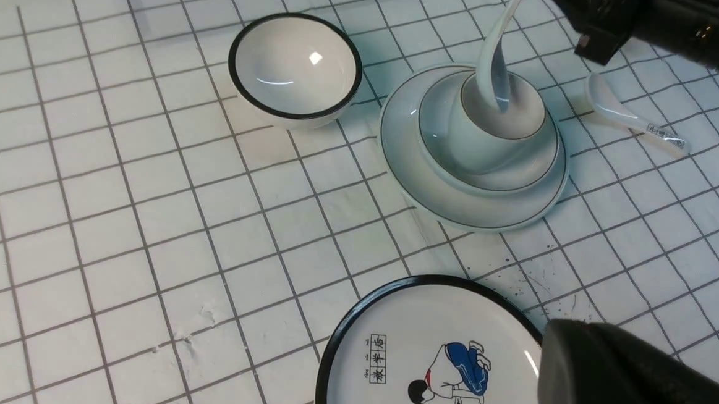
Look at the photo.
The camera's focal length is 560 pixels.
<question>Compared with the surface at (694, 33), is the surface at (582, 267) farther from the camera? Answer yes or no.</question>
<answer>Yes.</answer>
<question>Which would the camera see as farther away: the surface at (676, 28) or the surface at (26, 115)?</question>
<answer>The surface at (26, 115).</answer>
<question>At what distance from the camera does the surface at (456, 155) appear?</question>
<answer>Roughly 48 cm.</answer>
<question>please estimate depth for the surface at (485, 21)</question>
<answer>Roughly 62 cm.</answer>
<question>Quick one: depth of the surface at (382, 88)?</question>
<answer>Roughly 55 cm.</answer>
